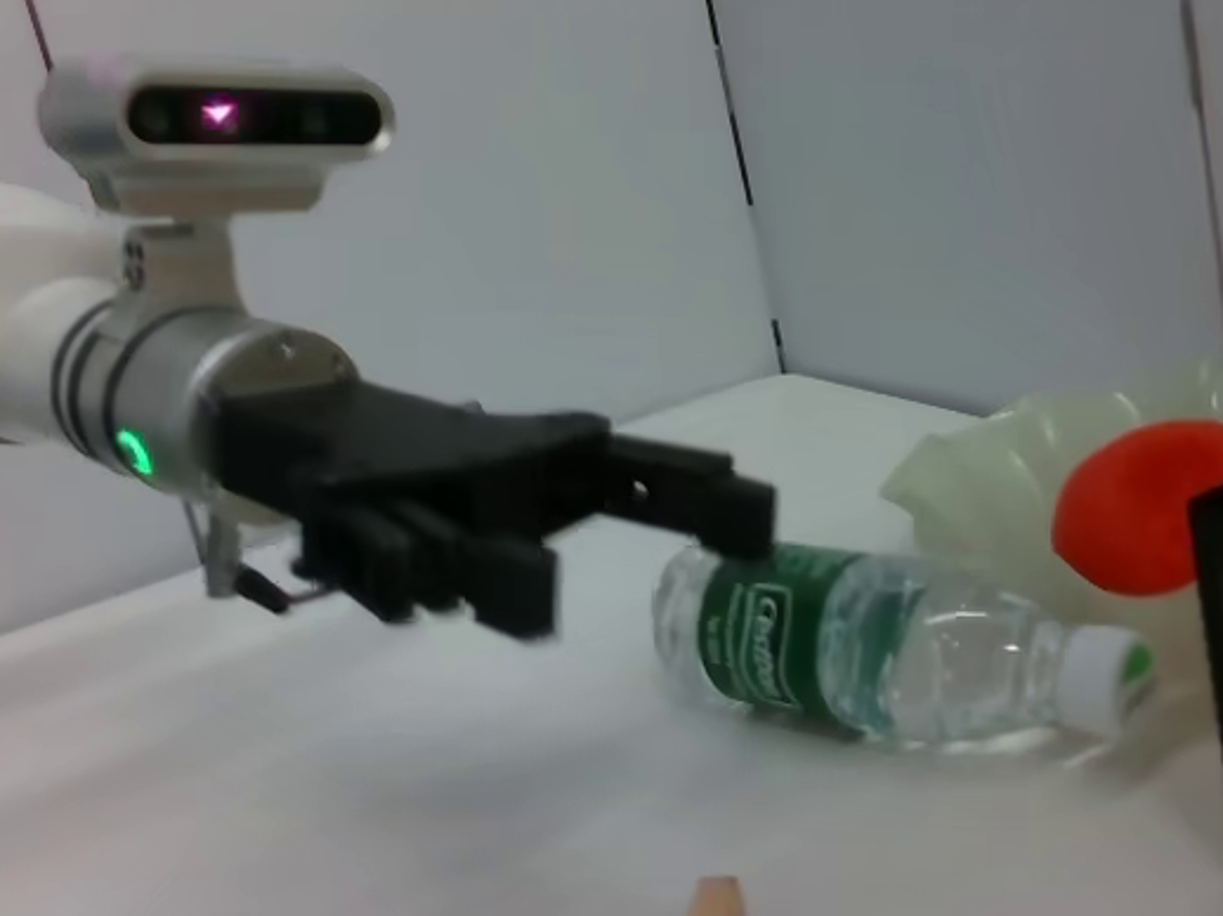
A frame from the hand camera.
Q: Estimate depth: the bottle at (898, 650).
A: 45.9 cm
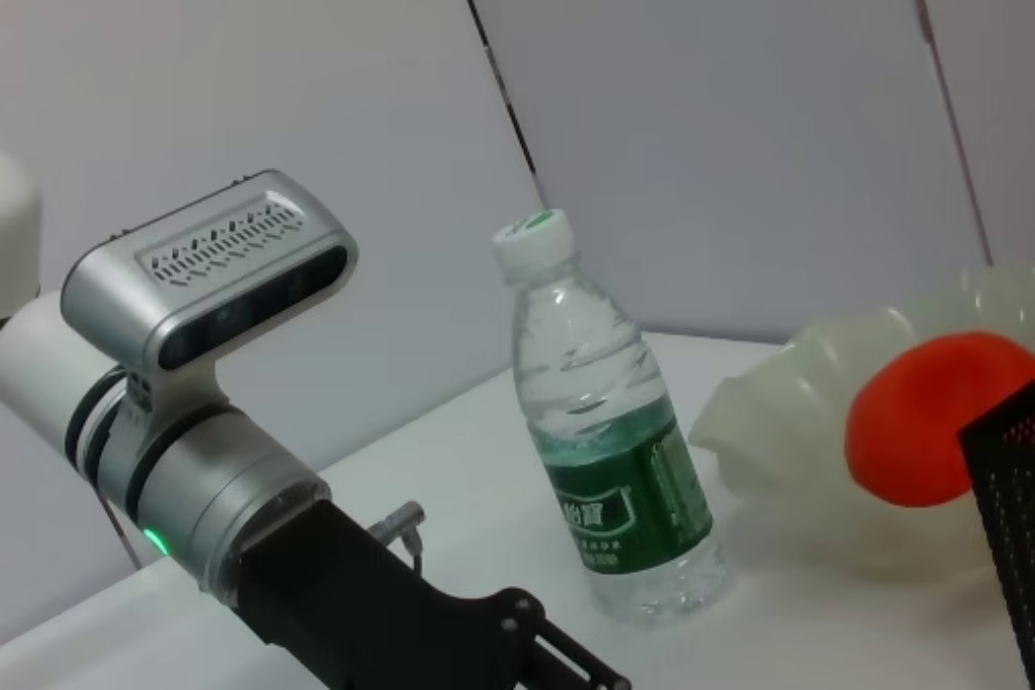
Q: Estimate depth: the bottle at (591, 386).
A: 49.0 cm
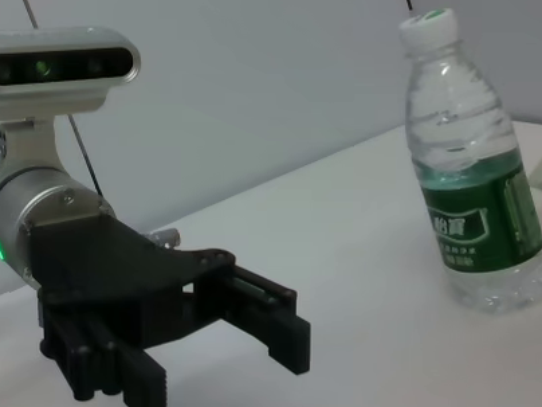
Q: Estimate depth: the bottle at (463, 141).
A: 45.8 cm
